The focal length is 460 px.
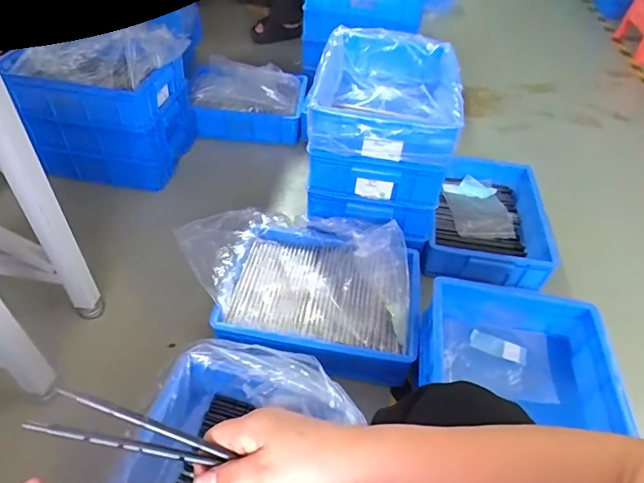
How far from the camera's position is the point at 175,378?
813 millimetres

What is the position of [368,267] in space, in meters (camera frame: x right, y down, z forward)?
(0.105, 0.059, 1.051)

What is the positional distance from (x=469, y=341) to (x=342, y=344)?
0.878 feet

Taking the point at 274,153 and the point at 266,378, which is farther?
the point at 274,153

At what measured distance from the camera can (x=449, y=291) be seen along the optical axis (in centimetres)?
91.1

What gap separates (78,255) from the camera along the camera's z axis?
3.050 ft

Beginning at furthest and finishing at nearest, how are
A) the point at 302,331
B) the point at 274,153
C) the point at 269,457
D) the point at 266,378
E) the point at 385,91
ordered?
the point at 274,153 > the point at 385,91 > the point at 302,331 > the point at 266,378 > the point at 269,457

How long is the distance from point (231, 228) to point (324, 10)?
41.81 inches

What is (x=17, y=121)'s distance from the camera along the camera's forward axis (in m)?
0.726

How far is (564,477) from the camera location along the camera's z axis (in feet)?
1.036

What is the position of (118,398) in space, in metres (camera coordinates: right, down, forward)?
(-0.410, 0.316, 0.926)

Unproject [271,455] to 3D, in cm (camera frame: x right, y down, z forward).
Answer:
(-3.5, 14.7, 31.7)

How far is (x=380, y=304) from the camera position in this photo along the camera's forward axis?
984 millimetres

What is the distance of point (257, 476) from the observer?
316 mm

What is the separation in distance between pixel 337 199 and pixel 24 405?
750 millimetres

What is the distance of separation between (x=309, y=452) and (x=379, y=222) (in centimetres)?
80.7

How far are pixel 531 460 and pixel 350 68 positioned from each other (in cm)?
115.9

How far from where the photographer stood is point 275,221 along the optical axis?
3.873 ft

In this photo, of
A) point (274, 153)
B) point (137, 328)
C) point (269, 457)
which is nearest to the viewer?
point (269, 457)

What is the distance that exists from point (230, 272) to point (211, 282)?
0.173ft

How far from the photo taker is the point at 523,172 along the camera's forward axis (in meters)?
1.499

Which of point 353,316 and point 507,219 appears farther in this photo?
point 507,219
